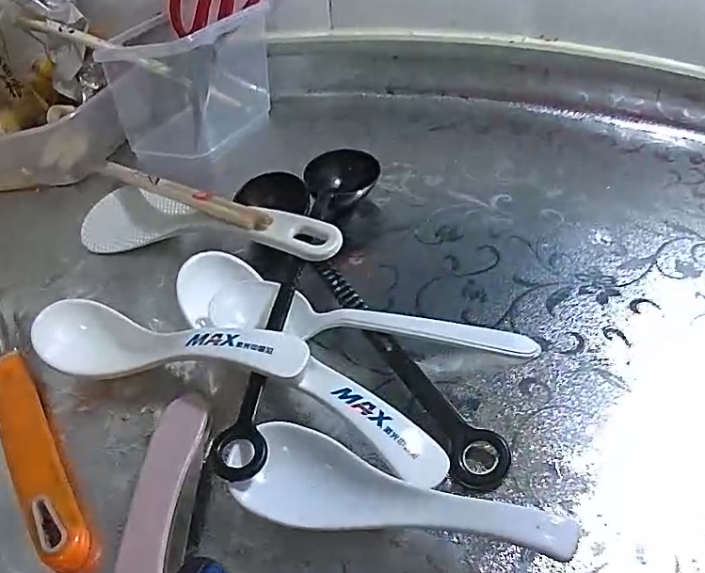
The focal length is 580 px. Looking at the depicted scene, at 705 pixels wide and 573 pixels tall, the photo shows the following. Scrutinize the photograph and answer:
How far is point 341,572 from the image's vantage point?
0.565 ft

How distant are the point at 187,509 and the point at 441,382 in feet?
0.364

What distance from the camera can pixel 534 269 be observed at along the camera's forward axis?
0.882ft

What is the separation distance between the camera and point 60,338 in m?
0.248

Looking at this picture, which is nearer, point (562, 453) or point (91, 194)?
point (562, 453)

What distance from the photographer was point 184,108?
0.374 meters

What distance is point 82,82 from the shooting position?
42.5 cm

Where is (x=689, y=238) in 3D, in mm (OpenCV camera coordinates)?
(181, -33, 278)

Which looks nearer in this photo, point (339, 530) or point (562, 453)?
point (339, 530)

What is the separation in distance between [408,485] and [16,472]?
164 mm

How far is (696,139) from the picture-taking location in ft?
1.184

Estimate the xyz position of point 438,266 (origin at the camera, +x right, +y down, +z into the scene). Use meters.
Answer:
(0.041, -0.010, 0.277)

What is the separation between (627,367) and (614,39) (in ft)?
0.878

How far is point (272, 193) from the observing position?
30.8 cm

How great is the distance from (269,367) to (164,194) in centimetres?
16.6

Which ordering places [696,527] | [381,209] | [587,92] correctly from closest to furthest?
[696,527] < [381,209] < [587,92]

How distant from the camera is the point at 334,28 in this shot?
1.386 ft

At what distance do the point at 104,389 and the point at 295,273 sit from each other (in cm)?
10.3

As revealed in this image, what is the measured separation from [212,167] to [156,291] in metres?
0.117

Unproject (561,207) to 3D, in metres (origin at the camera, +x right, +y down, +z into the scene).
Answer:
(0.114, -0.047, 0.306)

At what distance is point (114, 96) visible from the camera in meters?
0.384

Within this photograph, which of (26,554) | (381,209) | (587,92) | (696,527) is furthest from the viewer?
(587,92)

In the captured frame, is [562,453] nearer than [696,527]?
No
